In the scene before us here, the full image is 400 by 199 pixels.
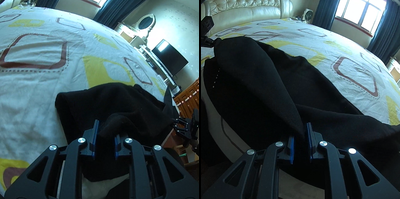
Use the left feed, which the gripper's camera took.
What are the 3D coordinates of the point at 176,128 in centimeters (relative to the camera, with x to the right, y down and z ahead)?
(32.0, 12.5, 28.3)

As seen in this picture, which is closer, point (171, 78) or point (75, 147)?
point (75, 147)

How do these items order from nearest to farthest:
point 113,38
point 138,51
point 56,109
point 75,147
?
point 75,147
point 56,109
point 113,38
point 138,51

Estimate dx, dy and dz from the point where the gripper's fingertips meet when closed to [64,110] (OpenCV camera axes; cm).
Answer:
(-7.0, -1.5, 2.6)

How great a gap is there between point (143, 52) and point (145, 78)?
198.6 centimetres

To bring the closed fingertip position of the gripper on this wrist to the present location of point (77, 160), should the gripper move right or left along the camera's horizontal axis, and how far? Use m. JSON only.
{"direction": "left", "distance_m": 0.024}

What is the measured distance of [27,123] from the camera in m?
0.11

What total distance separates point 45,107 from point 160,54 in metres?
2.41

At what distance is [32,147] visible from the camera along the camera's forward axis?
9.9 cm

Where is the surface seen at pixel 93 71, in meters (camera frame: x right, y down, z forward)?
(-0.020, -0.084, 0.281)

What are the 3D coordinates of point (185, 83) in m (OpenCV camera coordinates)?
(1.896, -0.357, 1.404)

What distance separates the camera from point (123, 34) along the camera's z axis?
228.8 centimetres

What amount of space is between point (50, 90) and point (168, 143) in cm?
178.6

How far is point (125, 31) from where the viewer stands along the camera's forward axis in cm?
217.2

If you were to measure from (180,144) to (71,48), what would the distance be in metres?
2.56

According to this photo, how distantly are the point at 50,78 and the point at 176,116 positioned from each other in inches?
32.95

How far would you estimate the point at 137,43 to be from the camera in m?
2.08

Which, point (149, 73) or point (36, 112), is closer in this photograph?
point (36, 112)

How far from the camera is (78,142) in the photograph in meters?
0.07

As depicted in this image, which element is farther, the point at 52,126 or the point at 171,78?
the point at 171,78

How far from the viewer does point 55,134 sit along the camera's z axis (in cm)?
13.1

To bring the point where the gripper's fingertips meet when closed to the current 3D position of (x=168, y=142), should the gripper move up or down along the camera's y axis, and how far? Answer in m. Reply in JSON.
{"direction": "down", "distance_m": 0.725}

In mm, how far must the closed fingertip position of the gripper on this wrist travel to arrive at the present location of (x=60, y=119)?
75

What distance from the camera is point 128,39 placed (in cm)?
215.7

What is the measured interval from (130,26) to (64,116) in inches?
134.58

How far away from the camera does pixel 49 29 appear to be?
31.4 cm

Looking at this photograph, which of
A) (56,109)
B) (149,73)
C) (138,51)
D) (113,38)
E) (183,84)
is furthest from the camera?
(138,51)
